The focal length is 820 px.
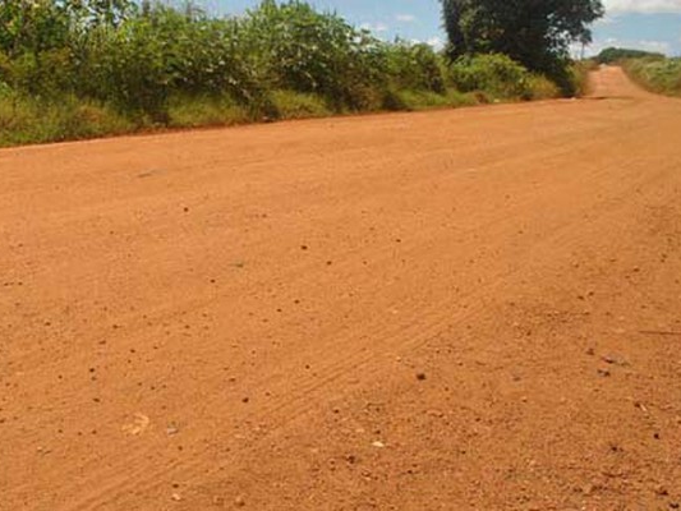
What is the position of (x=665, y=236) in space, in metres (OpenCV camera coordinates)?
(2.56, -0.15, 6.52)

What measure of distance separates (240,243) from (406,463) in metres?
2.85

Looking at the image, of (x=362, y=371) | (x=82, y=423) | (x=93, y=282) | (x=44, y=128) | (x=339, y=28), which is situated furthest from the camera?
(x=339, y=28)

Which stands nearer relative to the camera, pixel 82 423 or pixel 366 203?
pixel 82 423

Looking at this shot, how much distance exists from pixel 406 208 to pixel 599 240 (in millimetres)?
1579

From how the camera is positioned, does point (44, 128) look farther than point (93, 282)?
Yes

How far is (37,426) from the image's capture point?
10.3ft

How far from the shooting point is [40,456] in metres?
2.93

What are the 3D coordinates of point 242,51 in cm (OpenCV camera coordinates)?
(-194, -402, 1617)

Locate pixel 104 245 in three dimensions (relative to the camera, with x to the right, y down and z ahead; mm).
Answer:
(-1546, -63, 5340)

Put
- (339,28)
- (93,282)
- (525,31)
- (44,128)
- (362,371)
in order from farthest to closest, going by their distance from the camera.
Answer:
(525,31)
(339,28)
(44,128)
(93,282)
(362,371)

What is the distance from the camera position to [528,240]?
19.9ft

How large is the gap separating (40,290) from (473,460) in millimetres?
2605

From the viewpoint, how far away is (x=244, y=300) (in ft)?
14.8

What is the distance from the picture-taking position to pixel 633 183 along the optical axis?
8.79 m

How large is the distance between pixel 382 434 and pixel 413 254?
8.13 ft

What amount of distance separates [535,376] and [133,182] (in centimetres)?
479

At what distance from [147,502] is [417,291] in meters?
2.45

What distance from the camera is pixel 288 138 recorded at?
37.3 ft

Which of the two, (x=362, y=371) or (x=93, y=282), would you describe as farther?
(x=93, y=282)

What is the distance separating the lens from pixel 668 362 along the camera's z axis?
13.5 feet

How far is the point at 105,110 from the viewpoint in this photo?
493 inches

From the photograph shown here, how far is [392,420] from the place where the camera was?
334 cm
